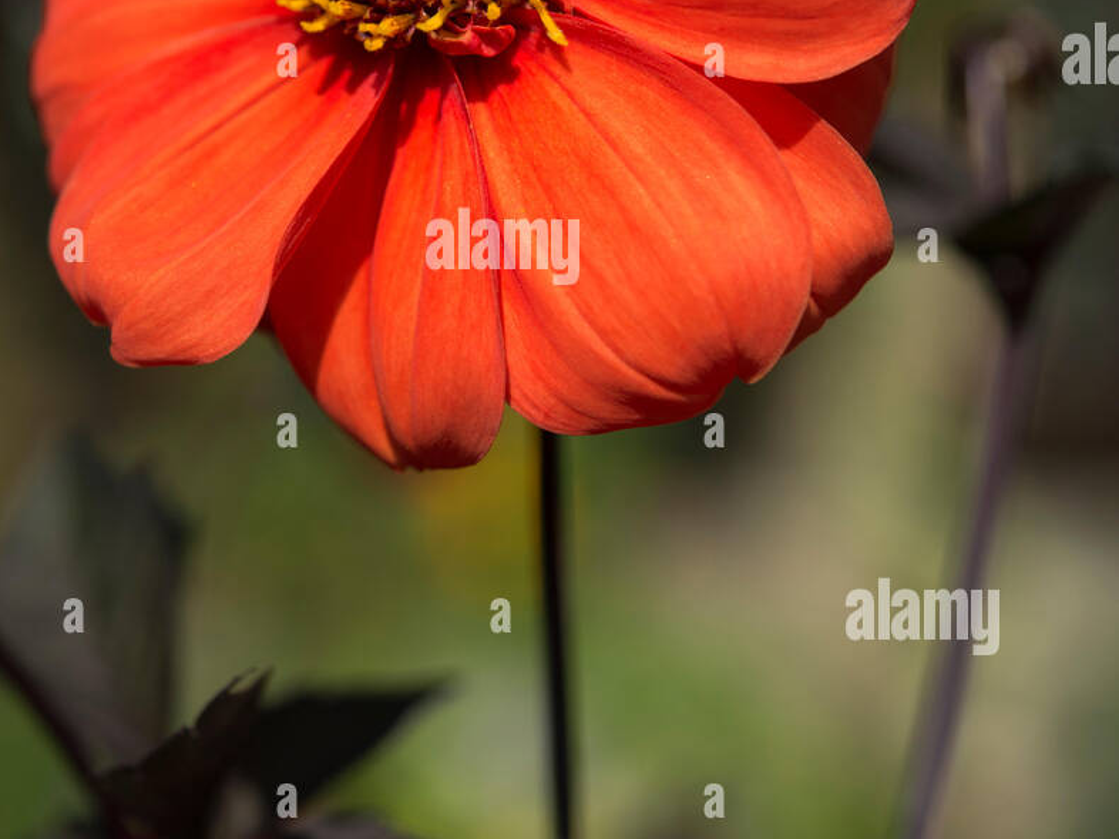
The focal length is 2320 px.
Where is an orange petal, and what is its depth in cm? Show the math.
Location: (639, 228)
Opposite edges: (571, 27), (691, 410)
Size in pixels = sqrt((691 - 571)**2 + (410 - 27)**2) = 401 px
Physical size ~ 3.2 cm
Depth = focal length * physical size / size in pixels = 2320 * 3.2 / 401 = 18.5 cm
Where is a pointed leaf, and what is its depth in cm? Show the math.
Location: (111, 586)
Opposite edges: (63, 446), (123, 759)
Size in pixels = sqrt((123 - 63)**2 + (759 - 446)**2) = 319 px
Physical size ~ 3.2 cm
Depth = focal length * physical size / size in pixels = 2320 * 3.2 / 319 = 23.3 cm
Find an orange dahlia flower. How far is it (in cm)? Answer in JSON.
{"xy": [493, 12], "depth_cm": 19.3}
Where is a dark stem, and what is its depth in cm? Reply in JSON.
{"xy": [937, 698], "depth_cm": 23.1}
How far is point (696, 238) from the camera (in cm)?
18.1
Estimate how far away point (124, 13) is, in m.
0.208
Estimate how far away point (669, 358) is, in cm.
18.1
